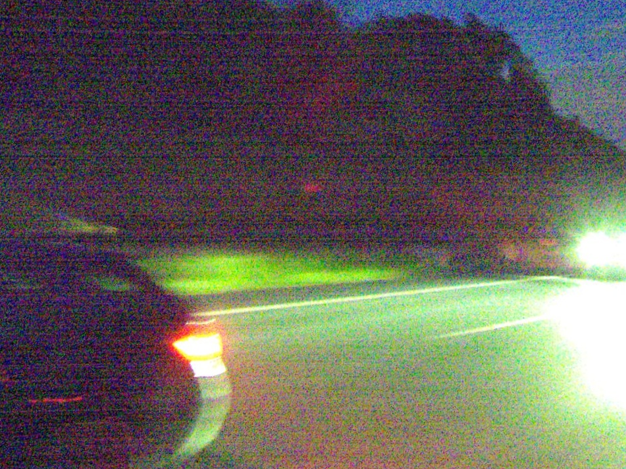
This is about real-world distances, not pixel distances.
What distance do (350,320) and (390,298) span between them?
336cm

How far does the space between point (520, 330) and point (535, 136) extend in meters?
45.3

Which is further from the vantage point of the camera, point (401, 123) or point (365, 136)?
point (401, 123)

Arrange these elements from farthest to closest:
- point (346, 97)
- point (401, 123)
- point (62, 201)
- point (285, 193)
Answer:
point (346, 97) → point (401, 123) → point (285, 193) → point (62, 201)

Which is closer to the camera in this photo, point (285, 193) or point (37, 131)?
point (37, 131)

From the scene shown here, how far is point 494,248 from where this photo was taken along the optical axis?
26.7 meters

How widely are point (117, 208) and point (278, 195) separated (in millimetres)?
7011

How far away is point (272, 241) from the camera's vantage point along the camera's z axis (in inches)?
801

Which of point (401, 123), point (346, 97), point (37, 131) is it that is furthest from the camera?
point (346, 97)

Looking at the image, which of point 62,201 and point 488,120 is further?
point 488,120

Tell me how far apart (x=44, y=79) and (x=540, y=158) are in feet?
126

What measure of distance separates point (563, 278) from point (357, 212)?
869 centimetres

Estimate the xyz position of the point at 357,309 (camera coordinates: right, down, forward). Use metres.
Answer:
(0.78, 1.29, 11.85)

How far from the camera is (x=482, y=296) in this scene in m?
14.3

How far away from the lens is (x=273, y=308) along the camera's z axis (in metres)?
11.9

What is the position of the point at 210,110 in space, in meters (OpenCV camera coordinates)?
(-4.90, -5.67, 30.73)

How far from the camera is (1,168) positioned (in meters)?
17.2

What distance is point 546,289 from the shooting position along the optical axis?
15992mm

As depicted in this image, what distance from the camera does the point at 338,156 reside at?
30545 millimetres

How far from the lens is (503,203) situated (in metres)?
36.2

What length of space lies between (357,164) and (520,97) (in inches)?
1605

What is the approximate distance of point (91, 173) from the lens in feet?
62.9

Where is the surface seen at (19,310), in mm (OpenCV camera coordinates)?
(-1743, 436, 3751)
